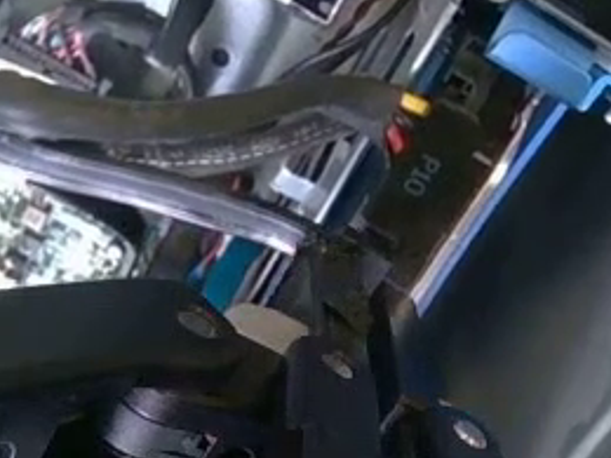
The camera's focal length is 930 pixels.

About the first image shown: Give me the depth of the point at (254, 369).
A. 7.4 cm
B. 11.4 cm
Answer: B
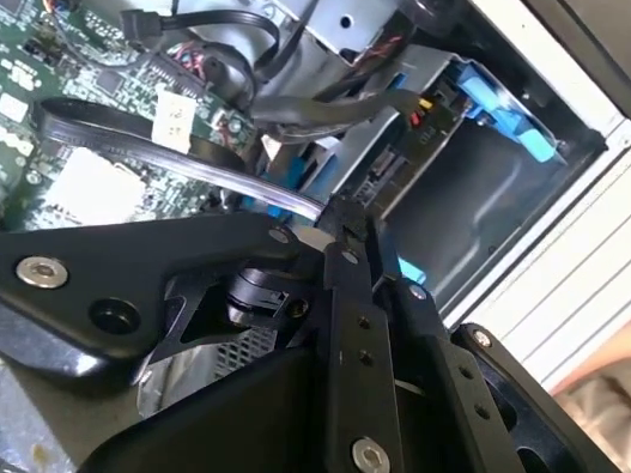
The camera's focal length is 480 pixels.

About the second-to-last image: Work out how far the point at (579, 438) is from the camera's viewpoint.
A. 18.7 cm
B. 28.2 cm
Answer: A
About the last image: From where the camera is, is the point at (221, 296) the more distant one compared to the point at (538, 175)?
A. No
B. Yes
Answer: A
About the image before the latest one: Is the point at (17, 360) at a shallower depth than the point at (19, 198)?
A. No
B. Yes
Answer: B
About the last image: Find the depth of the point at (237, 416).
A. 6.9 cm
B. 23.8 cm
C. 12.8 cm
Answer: A
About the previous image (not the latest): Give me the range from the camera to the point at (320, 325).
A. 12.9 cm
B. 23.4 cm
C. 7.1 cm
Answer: A
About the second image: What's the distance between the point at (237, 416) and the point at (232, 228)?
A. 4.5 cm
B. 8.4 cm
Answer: A
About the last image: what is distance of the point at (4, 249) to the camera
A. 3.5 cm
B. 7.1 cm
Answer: B
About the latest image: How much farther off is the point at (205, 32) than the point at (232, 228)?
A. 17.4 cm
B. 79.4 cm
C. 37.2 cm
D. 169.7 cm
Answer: A
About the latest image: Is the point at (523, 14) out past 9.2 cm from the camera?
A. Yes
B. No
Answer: A
